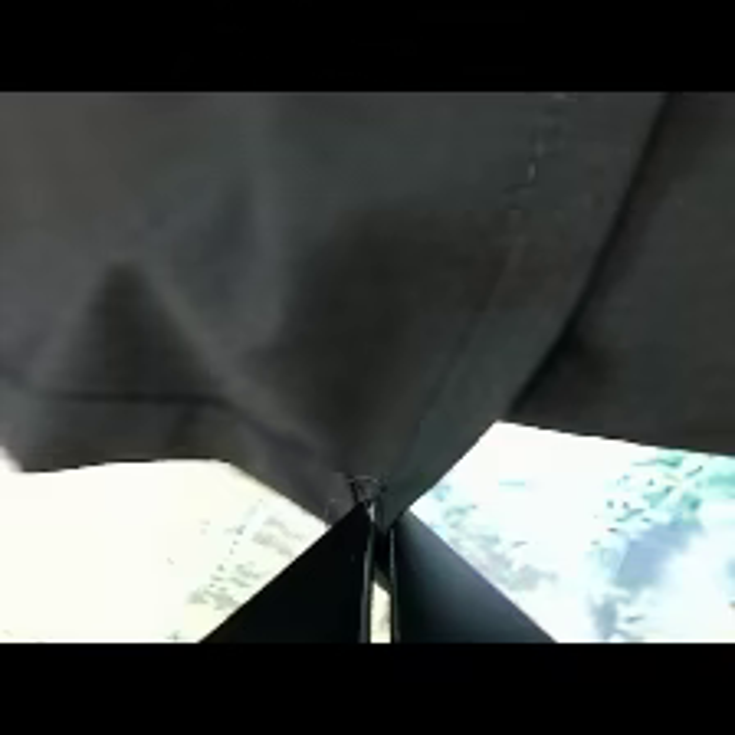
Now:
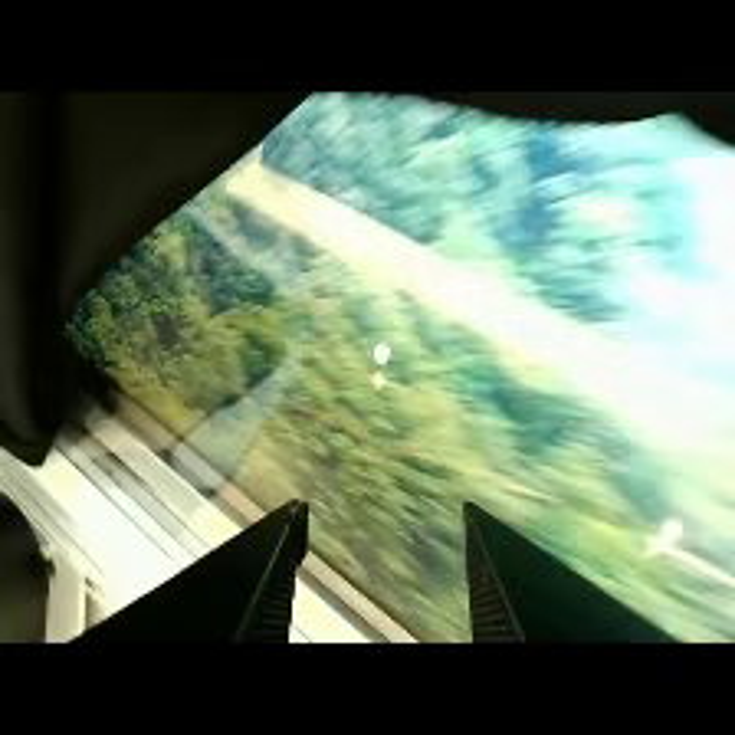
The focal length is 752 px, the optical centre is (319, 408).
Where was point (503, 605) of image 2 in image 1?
on the gripper
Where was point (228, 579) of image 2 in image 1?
on the gripper
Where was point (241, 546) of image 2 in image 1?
on the gripper
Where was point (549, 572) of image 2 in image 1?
on the gripper
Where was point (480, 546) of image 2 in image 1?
on the gripper
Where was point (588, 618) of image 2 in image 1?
on the gripper
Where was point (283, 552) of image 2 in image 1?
on the gripper
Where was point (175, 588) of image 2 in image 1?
on the gripper
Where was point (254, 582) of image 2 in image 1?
on the gripper
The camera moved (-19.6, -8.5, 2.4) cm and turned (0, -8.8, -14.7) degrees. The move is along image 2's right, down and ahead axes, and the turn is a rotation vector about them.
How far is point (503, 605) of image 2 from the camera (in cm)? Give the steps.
Same point in image 1: it moves with the camera, so can't triangulate
Estimated depth ≈ 12.7 cm
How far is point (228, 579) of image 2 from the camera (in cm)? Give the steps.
Same point in image 1: it moves with the camera, so can't triangulate
Estimated depth ≈ 12.3 cm
